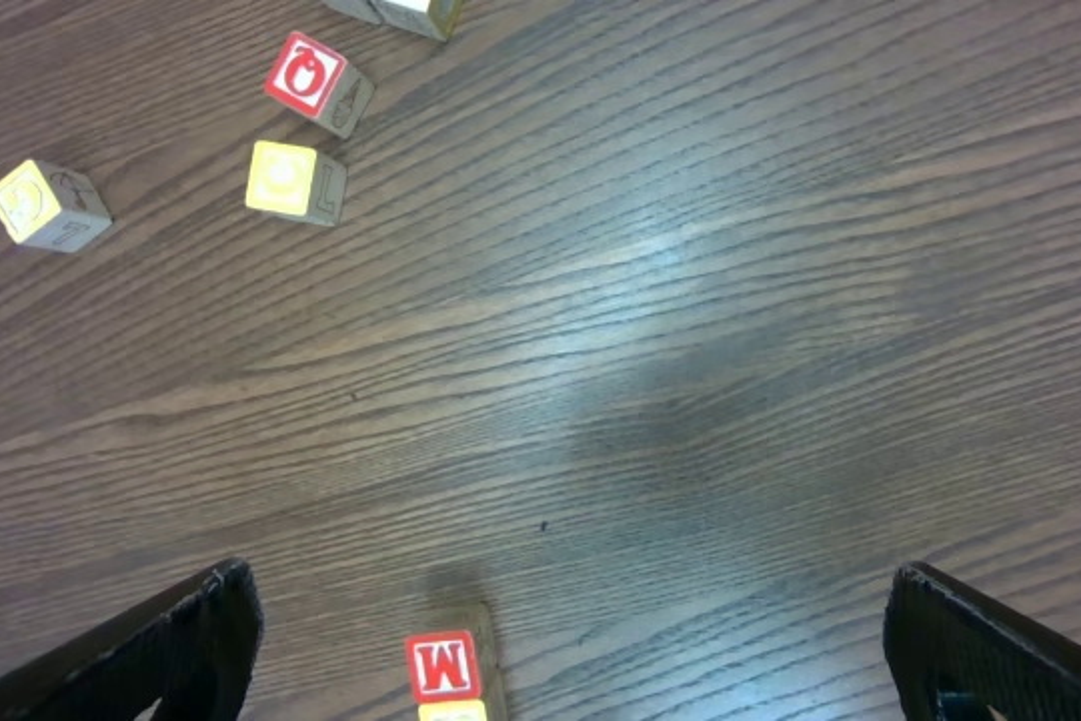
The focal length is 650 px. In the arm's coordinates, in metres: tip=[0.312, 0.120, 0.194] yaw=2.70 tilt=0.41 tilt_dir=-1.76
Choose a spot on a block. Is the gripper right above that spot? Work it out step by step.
Block: at (47, 203)
Where the gripper would land: (618, 422)
Gap right in the picture ≈ -0.266 m
Gap up in the picture ≈ 0.099 m
Picture right, in the arm's axes = (cos(yaw), sin(yaw)) = (cos(2.70), sin(2.70)) = (-0.904, 0.427)
Picture up, in the arm's axes = (-sin(yaw), cos(yaw)) = (-0.427, -0.904)
Move = gap right × picture right + gap up × picture up = -0.266 × (-0.904, 0.427) + 0.099 × (-0.427, -0.904) = (0.198, -0.203) m
Goal = tip + move = (0.312, 0.120) + (0.198, -0.203) = (0.510, -0.083) m
Distance to move = √(0.198² + (-0.203)²) = 0.284 m
Lined up (within 0.02 m)? 0.284 ≥ 0.02, so no
